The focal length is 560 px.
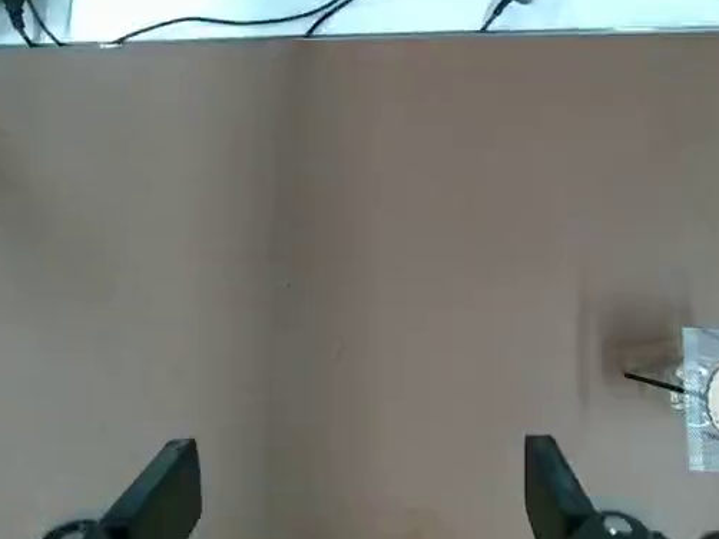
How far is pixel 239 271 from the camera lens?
658 mm

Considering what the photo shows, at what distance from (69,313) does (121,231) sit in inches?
4.41

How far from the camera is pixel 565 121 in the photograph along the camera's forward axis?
2.074ft

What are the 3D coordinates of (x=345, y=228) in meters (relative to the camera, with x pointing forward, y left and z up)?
(0.649, 0.015, 0.048)

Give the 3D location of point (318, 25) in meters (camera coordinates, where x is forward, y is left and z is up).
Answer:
(0.674, 0.050, 0.301)

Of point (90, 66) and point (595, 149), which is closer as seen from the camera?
point (595, 149)

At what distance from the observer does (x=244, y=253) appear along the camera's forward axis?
0.659 meters

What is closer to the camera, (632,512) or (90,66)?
(632,512)

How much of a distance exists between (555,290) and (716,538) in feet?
1.822

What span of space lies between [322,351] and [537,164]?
331 millimetres

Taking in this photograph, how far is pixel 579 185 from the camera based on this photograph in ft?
2.053

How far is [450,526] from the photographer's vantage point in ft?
2.025

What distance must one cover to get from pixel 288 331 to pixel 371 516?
0.225 meters

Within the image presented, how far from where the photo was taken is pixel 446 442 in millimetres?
623

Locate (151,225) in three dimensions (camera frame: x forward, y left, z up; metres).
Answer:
(0.672, 0.246, 0.053)

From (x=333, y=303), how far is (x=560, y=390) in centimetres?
27.6

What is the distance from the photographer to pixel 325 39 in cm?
66.7

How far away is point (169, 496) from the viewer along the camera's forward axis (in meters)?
0.126

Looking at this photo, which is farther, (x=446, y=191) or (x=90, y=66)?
(x=90, y=66)

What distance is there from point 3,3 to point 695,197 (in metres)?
0.865

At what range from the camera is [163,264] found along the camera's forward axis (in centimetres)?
66.8
